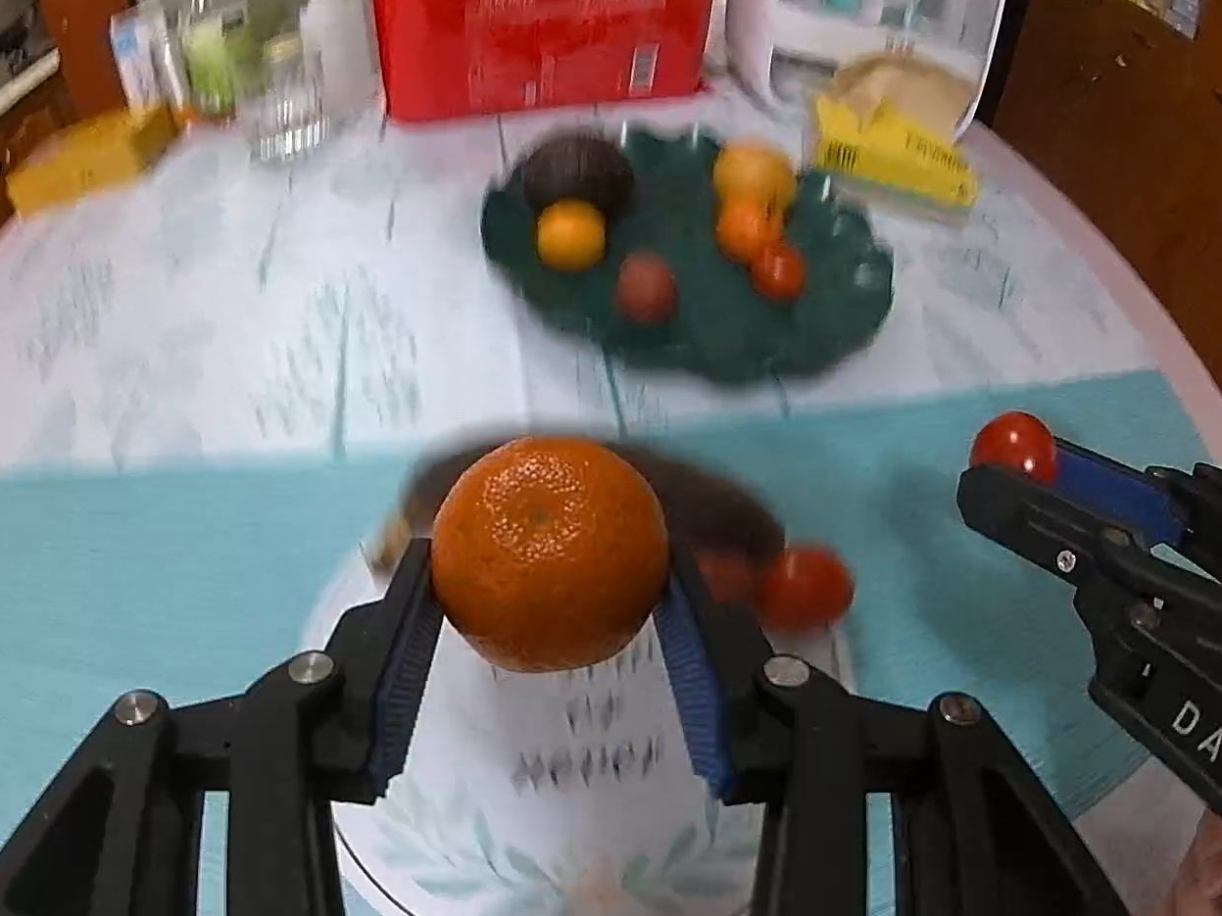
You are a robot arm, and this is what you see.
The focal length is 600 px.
(1) I'm wondering how far the orange at pixel (551,538) is from the large dark brown fruit at pixel (567,167).
A: 14 cm
B: 27 cm
Solution: B
(2) From where the camera stands, is the small yellow fruit at pixel (572,233) or the orange at pixel (551,538) closer?
A: the small yellow fruit
B: the orange
Solution: B
(3) Would the orange at pixel (551,538) go between two walls 7 cm apart?
A: Yes
B: No
Solution: A
(4) Give your best guess for how wide the small yellow fruit at pixel (572,233) is.
A: 4 cm
B: 2 cm
Solution: A
(5) Please estimate how far the small yellow fruit at pixel (572,233) lies from the green plate at pixel (725,330).
A: 42 cm
B: 9 cm
C: 15 cm
D: 25 cm
Solution: B
